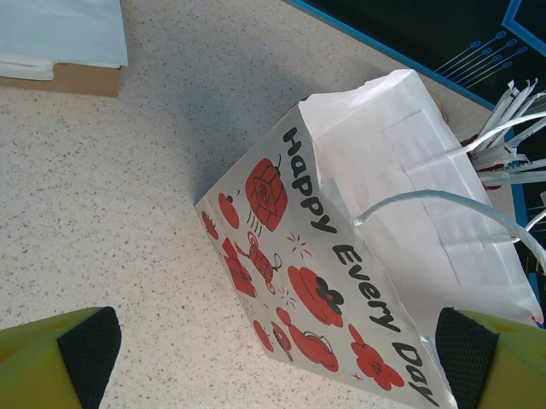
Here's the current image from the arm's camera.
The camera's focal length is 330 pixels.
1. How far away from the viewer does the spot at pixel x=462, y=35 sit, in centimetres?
The depth is 65.5 cm.
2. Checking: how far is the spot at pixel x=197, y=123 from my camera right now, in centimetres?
It's roughly 43.9 cm from the lens.
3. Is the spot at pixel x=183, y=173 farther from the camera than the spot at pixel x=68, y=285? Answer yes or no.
Yes
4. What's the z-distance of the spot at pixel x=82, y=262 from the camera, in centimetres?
About 34.2 cm from the camera.
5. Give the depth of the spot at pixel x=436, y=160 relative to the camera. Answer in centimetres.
Approximately 25.6 cm.
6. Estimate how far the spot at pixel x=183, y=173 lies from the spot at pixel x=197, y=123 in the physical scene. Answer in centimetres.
Roughly 7.3 cm.
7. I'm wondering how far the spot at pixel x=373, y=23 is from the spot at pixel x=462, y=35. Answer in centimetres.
It's about 18.4 cm.
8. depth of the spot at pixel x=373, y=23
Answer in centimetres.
About 64.2 cm.
